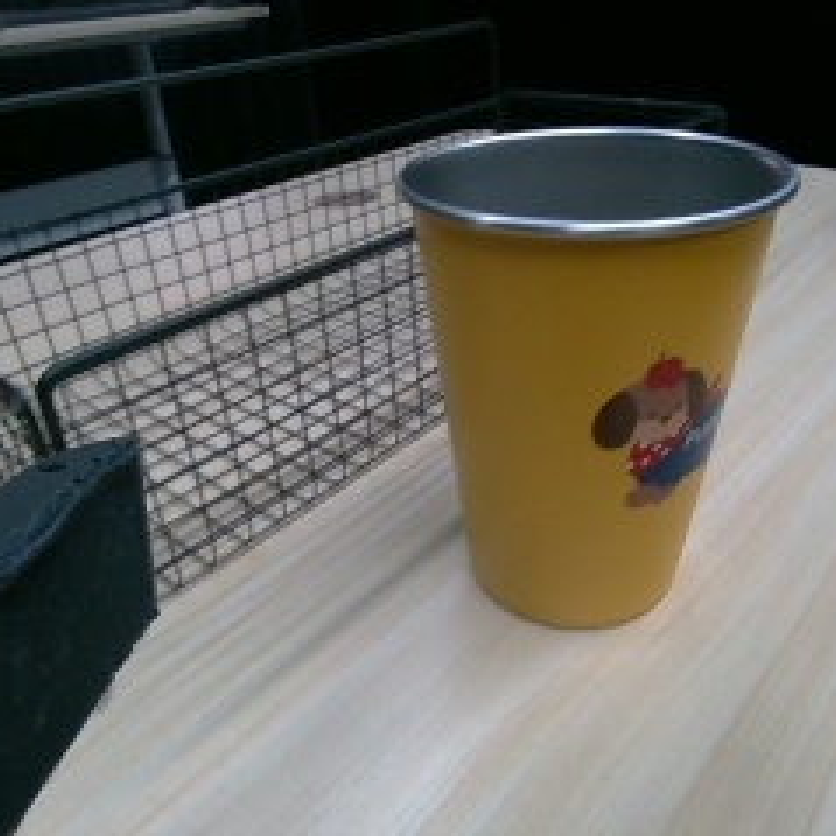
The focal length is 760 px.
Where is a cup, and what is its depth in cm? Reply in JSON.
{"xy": [592, 372], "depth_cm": 15.2}
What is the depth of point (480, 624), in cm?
20.6
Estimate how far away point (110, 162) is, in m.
2.27
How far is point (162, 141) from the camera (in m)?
2.02
